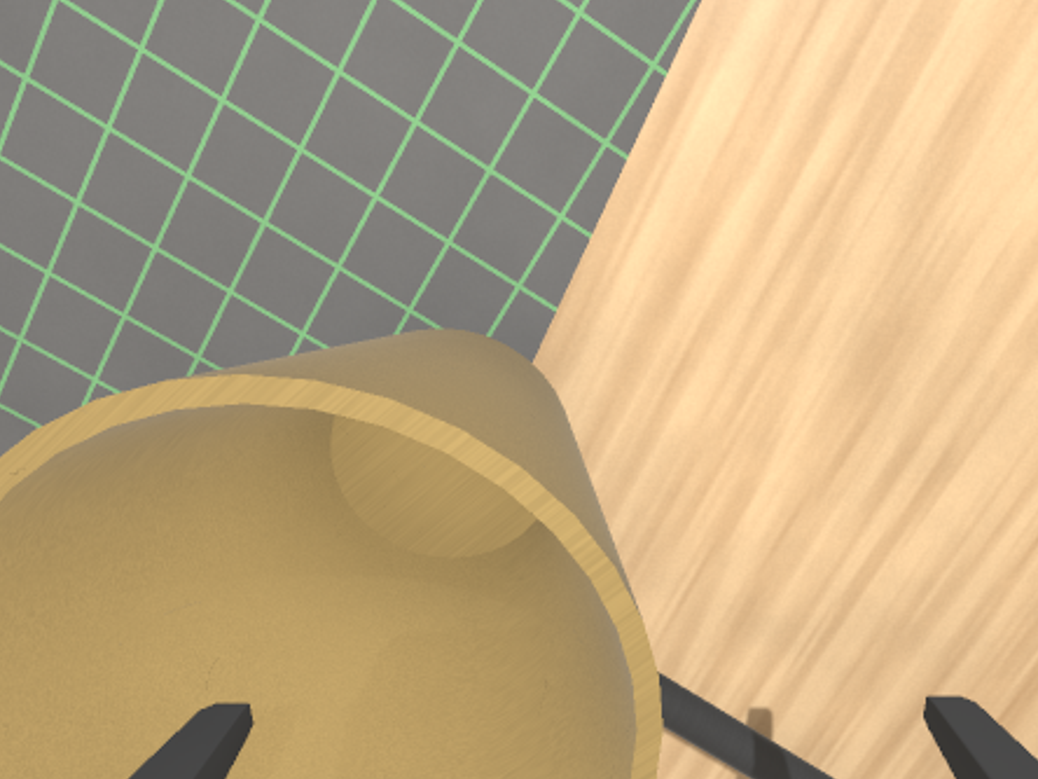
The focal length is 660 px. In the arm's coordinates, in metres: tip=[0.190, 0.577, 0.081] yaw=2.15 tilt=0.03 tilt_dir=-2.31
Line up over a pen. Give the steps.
Pen: at (765, 761)
Where the gripper would land: (589, 692)
Gap right in the image ≈ 0.045 m
Gap up in the image ≈ -0.070 m
Image right, in the arm's axes = (cos(yaw), sin(yaw)) = (cos(2.15), sin(2.15)) = (-0.547, 0.837)
Image up, in the arm's axes = (-sin(yaw), cos(yaw)) = (-0.837, -0.547)
Move = gap right × image right + gap up × image up = 0.045 × (-0.547, 0.837) + (-0.070) × (-0.837, -0.547) = (0.034, 0.076) m
Target = tip + move = (0.190, 0.577) + (0.034, 0.076) = (0.224, 0.653) m
Length of the move = √(0.034² + 0.076²) = 0.083 m
Lined up before moving (within 0.02 m)? 0.083 ≥ 0.02, so no
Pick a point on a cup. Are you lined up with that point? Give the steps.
Cup: at (323, 597)
Where the gripper would land: (589, 692)
Gap right in the image ≈ -0.055 m
Gap up in the image ≈ -0.008 m, ignoring height (the point only appears above the landing spot because of the viewpoint)
Image right, in the arm's axes = (cos(yaw), sin(yaw)) = (cos(2.15), sin(2.15)) = (-0.547, 0.837)
Image up, in the arm's axes = (-sin(yaw), cos(yaw)) = (-0.837, -0.547)
Move = gap right × image right + gap up × image up = -0.055 × (-0.547, 0.837) + (-0.008) × (-0.837, -0.547) = (0.037, -0.042) m
Target = tip + move = (0.190, 0.577) + (0.037, -0.042) = (0.227, 0.535) m
Length of the move = √(0.037² + (-0.042)²) = 0.056 m
Lined up (within 0.02 m)? 0.056 ≥ 0.02, so no
